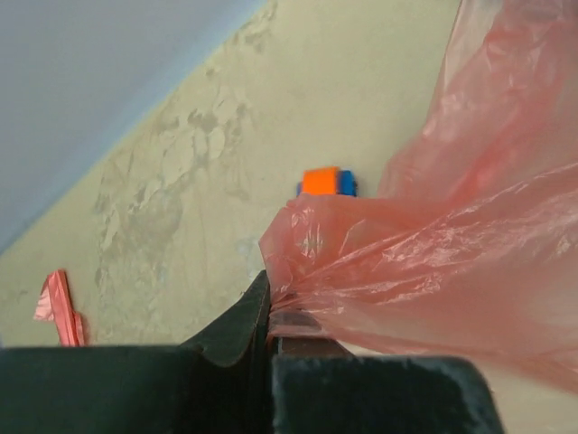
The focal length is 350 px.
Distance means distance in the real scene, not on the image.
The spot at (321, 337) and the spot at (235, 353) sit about 0.02 meters from each other.
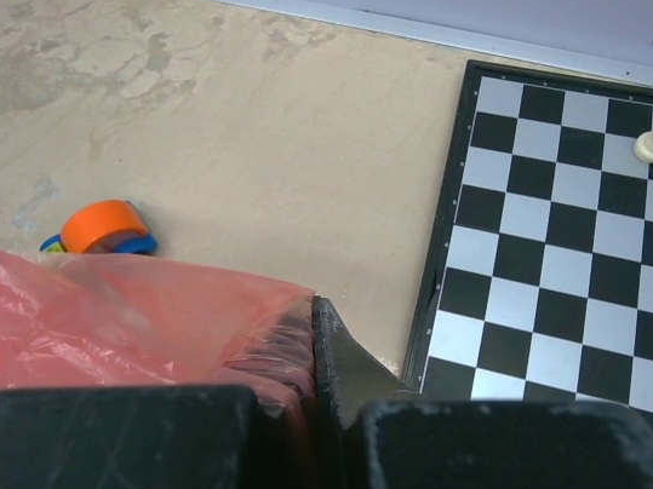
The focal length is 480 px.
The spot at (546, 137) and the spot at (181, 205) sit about 0.32 meters from each other.
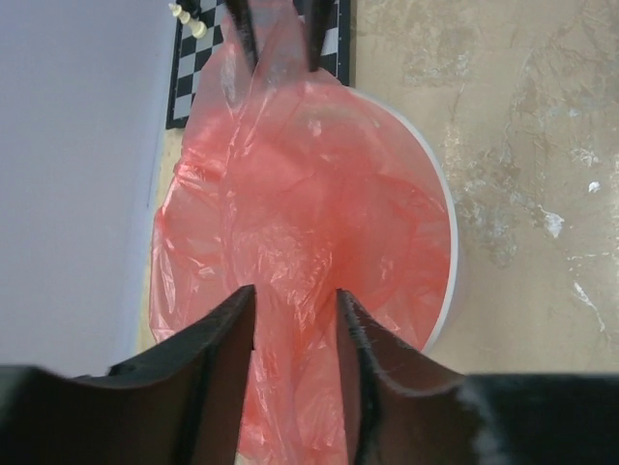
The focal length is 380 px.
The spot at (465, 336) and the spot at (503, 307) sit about 0.05 meters from each other.
